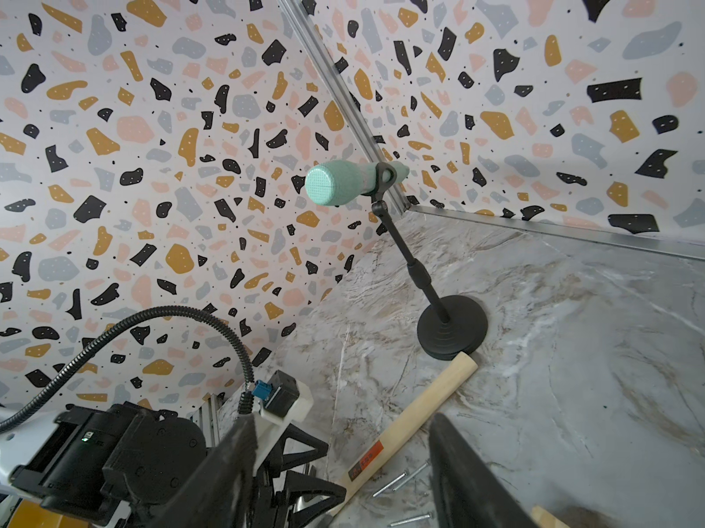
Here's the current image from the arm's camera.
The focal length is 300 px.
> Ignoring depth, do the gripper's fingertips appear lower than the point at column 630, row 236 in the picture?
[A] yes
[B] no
[A] yes
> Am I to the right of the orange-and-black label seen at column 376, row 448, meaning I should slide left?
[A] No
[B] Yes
[A] No
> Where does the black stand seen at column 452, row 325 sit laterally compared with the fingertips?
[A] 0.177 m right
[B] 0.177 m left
[A] 0.177 m right
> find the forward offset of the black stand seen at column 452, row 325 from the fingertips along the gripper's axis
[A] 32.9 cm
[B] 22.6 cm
[A] 32.9 cm
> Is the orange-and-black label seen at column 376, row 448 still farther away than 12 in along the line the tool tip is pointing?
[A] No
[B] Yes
[A] No
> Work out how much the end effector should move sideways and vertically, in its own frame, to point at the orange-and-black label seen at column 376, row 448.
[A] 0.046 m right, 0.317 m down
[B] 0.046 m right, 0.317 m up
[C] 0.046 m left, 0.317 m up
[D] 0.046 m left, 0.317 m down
[A] 0.046 m right, 0.317 m down
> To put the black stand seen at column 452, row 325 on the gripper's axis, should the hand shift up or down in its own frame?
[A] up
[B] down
[B] down
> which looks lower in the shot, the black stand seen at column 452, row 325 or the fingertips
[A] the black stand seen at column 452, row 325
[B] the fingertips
[B] the fingertips
